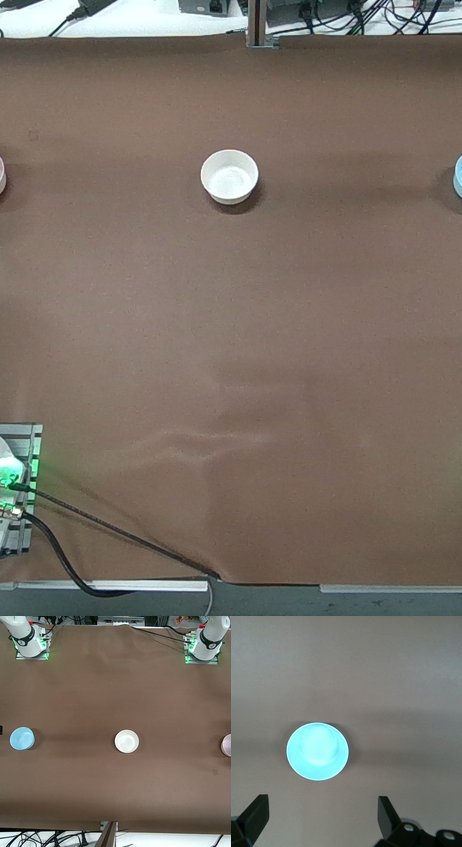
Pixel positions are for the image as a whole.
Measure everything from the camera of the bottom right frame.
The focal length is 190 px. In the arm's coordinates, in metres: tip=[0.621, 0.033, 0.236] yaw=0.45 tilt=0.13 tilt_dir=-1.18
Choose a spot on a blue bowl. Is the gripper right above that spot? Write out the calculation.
Blue bowl: at (318, 751)
Spot straight below the gripper: (331, 733)
Gap right in the image ≈ -0.030 m
Gap up in the image ≈ -0.040 m
Image right, in the arm's axes = (cos(yaw), sin(yaw)) = (cos(0.45), sin(0.45)) = (0.900, 0.435)
Image up, in the arm's axes = (-sin(yaw), cos(yaw)) = (-0.435, 0.900)
Move = gap right * image right + gap up * image up = -0.030 * (0.900, 0.435) + (-0.040) * (-0.435, 0.900) = (-0.010, -0.049) m
Target = tip + move = (0.621, 0.033) + (-0.010, -0.049) = (0.611, -0.016) m
Distance to move = sqrt((-0.010)^2 + (-0.049)^2) = 0.050 m
Lined up (within 0.02 m)? 0.050 >= 0.02, so no
